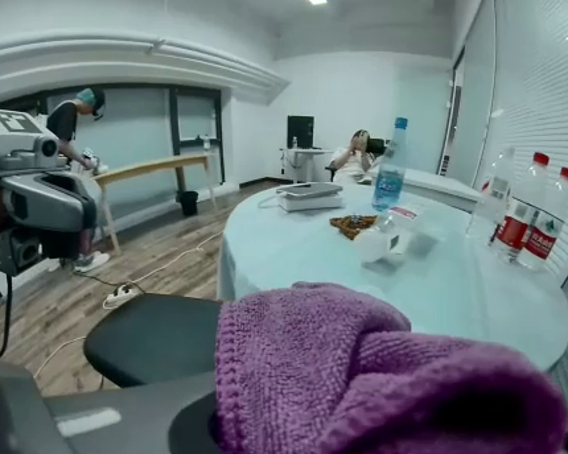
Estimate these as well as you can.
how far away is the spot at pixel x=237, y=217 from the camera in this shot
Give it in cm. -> Looks like 41.8 centimeters.
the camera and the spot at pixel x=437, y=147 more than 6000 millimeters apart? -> No.
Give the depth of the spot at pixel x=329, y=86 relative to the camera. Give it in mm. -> Maybe 3129 millimeters.
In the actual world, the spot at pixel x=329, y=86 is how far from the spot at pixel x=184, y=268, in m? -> ~3.572 meters
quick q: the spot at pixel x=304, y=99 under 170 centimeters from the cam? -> No.
